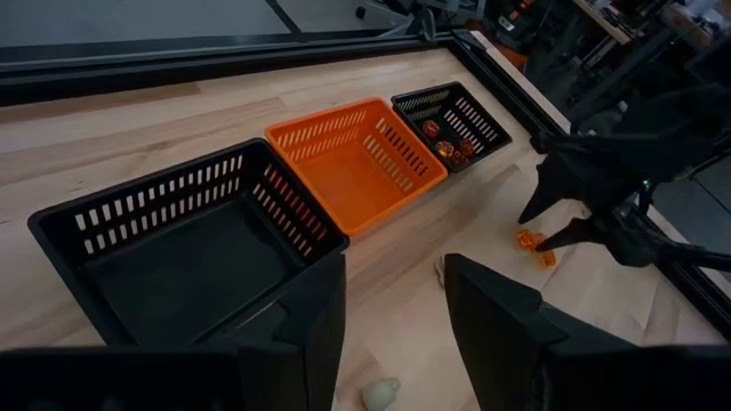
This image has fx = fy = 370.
The distance from the camera to the spot at <144, 94> exceeds that to the spot at <150, 275> by 8cm.
The spot at <128, 185> lies at roughly 23cm from the camera.
The spot at <433, 362> lies at roughly 32cm from the camera.
From the look of it, the spot at <695, 231> is 283cm from the camera.
